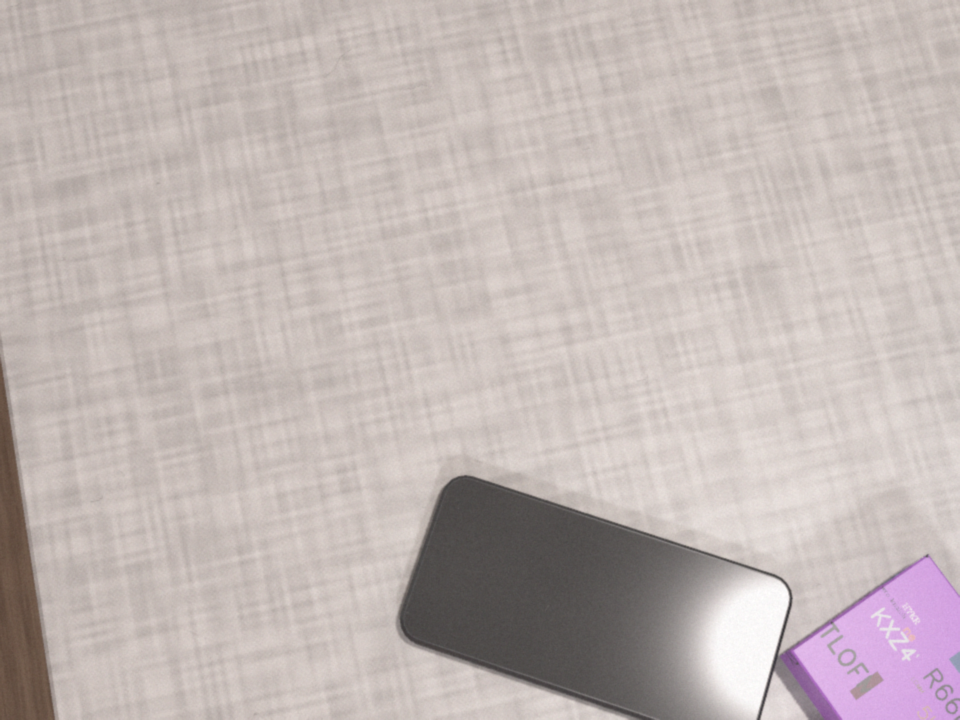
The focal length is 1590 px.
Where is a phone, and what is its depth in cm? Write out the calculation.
Position in the image: (594, 607)
Edges: (421, 553), (774, 668)
Size in pixels = √((774 − 421)² + (668 − 553)²) = 371 px
Real size ≈ 14.9 cm
Depth = focal length × real size ÷ size in pixels = 1590 × 14.9 ÷ 371 = 63.9 cm
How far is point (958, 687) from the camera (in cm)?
61.7
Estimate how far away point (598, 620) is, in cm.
64.2
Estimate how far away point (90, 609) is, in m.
0.653
